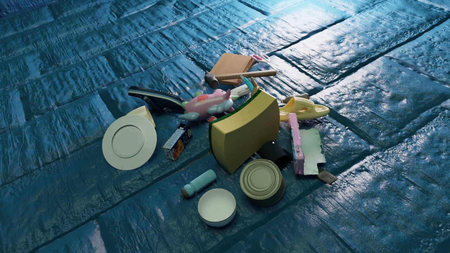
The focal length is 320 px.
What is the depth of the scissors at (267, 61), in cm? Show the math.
Edges: (250, 55), (280, 70)
True size across the line of sight ≈ 15.3 cm
Apparent size = sqrt((280 - 250)^2 + (70 - 55)^2) = 34 px
Distance = focal length * true size / apparent size = 320 * 15.3 / 34 = 144.0 cm
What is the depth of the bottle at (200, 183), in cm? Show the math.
Edges: (180, 196), (215, 173)
True size across the line of sight ≈ 13.4 cm
Apparent size = sqrt((215 - 180)^2 + (196 - 173)^2) = 42 px
Distance = focal length * true size / apparent size = 320 * 13.4 / 42 = 102.1 cm
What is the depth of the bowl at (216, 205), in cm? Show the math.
Edges: (197, 207), (236, 207)
True size across the line of sight ≈ 11.5 cm
Apparent size = 236 - 197 = 39 px
Distance = focal length * true size / apparent size = 320 * 11.5 / 39 = 94.4 cm
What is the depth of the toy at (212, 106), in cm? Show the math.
Edges: (181, 105), (238, 97)
True size across the line of sight ≈ 22.4 cm
Apparent size = sqrt((238 - 181)^2 + (105 - 97)^2) = 58 px
Distance = focal length * true size / apparent size = 320 * 22.4 / 58 = 123.6 cm
